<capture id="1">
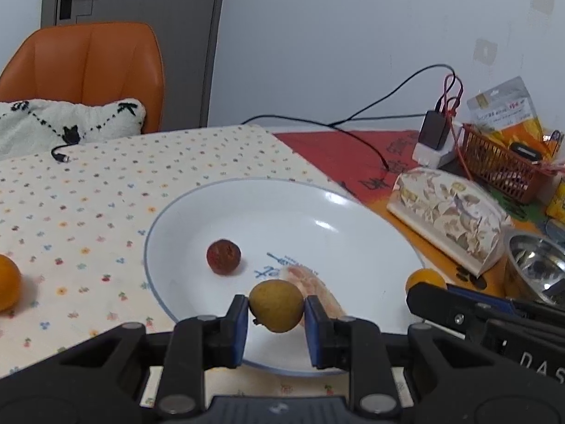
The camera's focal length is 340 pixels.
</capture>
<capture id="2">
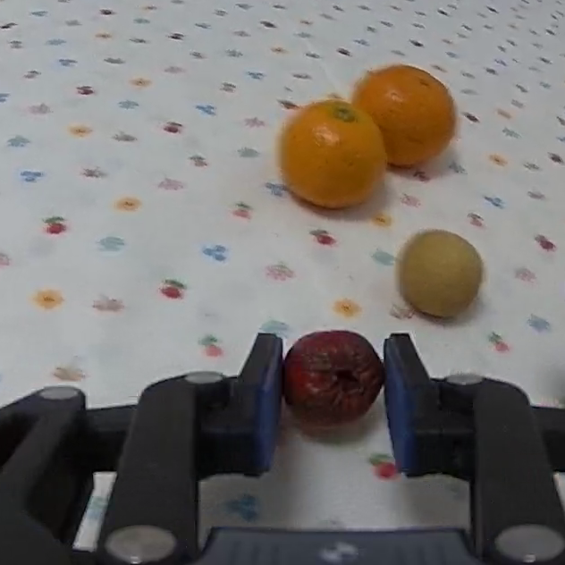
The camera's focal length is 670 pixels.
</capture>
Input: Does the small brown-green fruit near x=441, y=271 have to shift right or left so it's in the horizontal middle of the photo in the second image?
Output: Left.
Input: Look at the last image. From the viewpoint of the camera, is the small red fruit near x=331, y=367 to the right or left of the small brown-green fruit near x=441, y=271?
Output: Left.
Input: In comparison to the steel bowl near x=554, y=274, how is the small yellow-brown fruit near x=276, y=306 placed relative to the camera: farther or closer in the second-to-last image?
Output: Closer.
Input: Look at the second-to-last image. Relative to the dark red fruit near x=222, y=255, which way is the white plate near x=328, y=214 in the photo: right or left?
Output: Right.
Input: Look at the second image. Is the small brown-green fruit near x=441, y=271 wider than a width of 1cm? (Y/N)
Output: Y.
